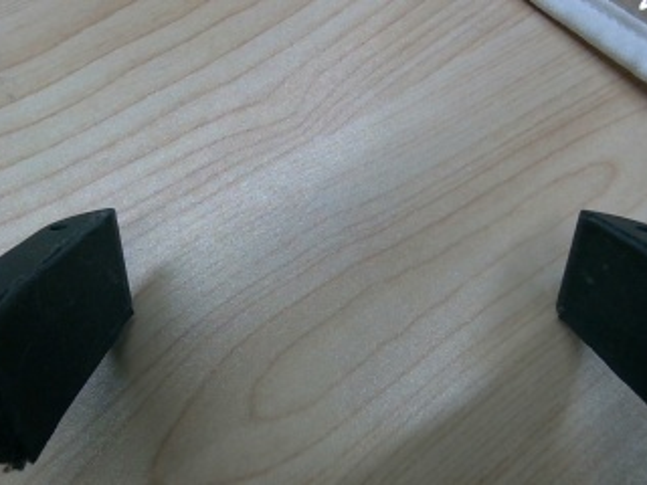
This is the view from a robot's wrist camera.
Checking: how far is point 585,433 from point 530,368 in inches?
0.6 inches

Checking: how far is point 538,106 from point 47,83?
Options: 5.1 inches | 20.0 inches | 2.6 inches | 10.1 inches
5.1 inches

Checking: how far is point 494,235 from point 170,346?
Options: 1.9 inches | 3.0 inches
3.0 inches

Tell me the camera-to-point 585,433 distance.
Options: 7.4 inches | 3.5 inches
3.5 inches

